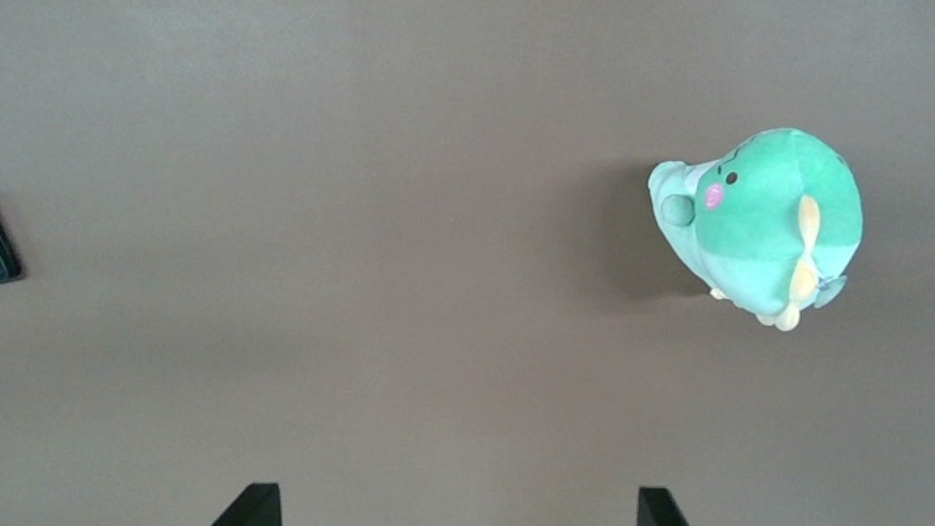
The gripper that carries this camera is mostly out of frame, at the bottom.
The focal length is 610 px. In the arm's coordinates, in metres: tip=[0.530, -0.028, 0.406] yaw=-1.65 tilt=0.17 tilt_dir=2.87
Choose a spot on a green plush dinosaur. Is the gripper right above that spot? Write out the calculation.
Green plush dinosaur: pixel (766, 226)
Going straight down, the gripper lands at: (503, 222)
Error right in the picture ≈ 0.170 m
Error up in the picture ≈ 0.030 m
Picture right, in the arm's axes = (cos(yaw), sin(yaw)) = (cos(-1.65), sin(-1.65)) = (-0.079, -0.997)
Picture up, in the arm's axes = (-sin(yaw), cos(yaw)) = (0.997, -0.079)
Move = error right × picture right + error up × picture up = 0.170 × (-0.079, -0.997) + 0.030 × (0.997, -0.079) = (0.016, -0.172) m
Target = tip + move = (0.530, -0.028) + (0.016, -0.172) = (0.546, -0.200) m
Distance to move = √(0.016² + (-0.172)²) = 0.173 m
Lined up (within 0.02 m)? 0.173 ≥ 0.02, so no
